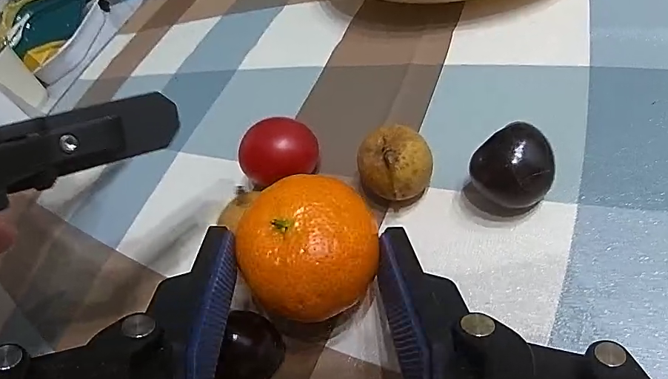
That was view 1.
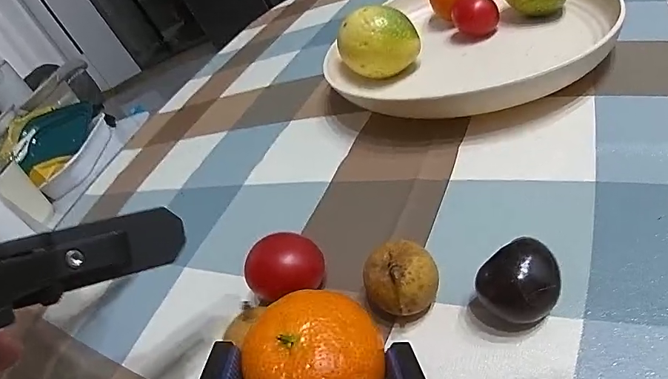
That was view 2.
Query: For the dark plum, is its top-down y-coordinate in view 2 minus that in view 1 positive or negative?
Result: Positive.
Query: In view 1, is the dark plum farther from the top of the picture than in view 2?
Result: No.
